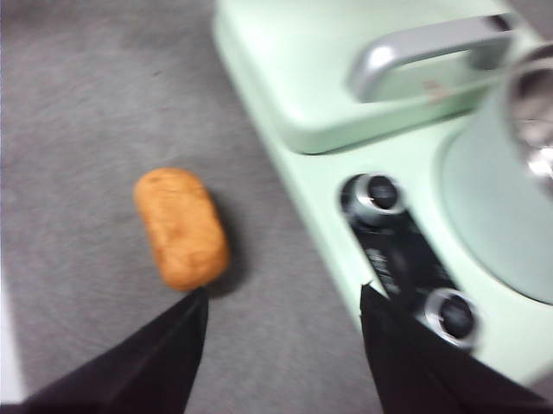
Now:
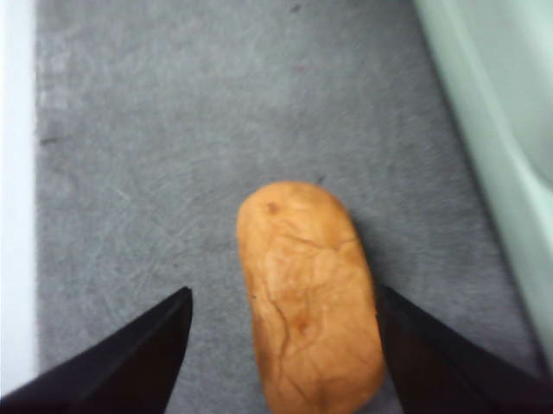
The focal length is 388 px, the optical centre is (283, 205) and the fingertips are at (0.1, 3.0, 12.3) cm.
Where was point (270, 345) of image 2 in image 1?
[161, 242]
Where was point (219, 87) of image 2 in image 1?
[111, 124]
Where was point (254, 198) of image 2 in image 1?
[142, 178]
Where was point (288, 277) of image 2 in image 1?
[166, 208]
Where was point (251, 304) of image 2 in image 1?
[148, 227]
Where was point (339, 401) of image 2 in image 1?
[201, 263]
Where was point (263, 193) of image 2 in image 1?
[148, 174]
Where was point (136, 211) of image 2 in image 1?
[65, 205]
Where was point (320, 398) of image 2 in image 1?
[191, 262]
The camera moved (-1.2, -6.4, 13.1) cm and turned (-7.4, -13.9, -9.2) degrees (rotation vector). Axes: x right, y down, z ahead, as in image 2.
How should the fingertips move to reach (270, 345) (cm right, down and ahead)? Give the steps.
In image 1: (161, 242)
Lens distortion: small
Without the rotation = (161, 242) rotated by (7.4, 13.9, 9.2) degrees = (259, 180)
Parallax in y = 180 - 345 = -165 px
Pixels from centre = 180 - 205 = -25 px
Depth = (focal length * move down - pixels from centre * move ahead) / parallax = (388 * (-6.4) - (-25) * 13.1) / (-165) = (-2483.2 - (-327.5)) / (-165) = -2155.7 / (-165) = 13.1 cm
Right of the camera = (x - centre x) * depth / focal length = (270 - 283) * 13.1 / 388 = -0.4 cm
Down from the camera = (y - centre y) * depth / focal length = (345 - 205) * 13.1 / 388 = 4.7 cm
Offset = (right, down, depth) - fingertips = (-0.4, 4.7, 13.1) - (0.1, 3.0, 12.3) = (-0.5, 1.7, 0.8) cm
Between the fingers? no
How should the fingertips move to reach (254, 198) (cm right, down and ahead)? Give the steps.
In image 1: (142, 178)
Lens distortion: small
Without the rotation = (142, 178) rotated by (7.4, 13.9, 9.2) degrees = (249, 116)
Parallax in y = 116 - 198 = -82 px
Pixels from centre = 116 - 205 = -89 px
Depth = (focal length * move down - pixels from centre * move ahead) / parallax = (388 * (-6.4) - (-89) * 13.1) / (-82) = (-2483.2 - (-1165.9)) / (-82) = -1317.3 / (-82) = 16.1 cm
Right of the camera = (x - centre x) * depth / focal length = (254 - 283) * 16.1 / 388 = -1.2 cm
Down from the camera = (y - centre y) * depth / focal length = (198 - 205) * 16.1 / 388 = -0.3 cm
Offset = (right, down, depth) - fingertips = (-1.2, -0.3, 16.1) - (0.1, 3.0, 12.3) = (-1.3, -3.3, 3.8) cm
Between the fingers? no
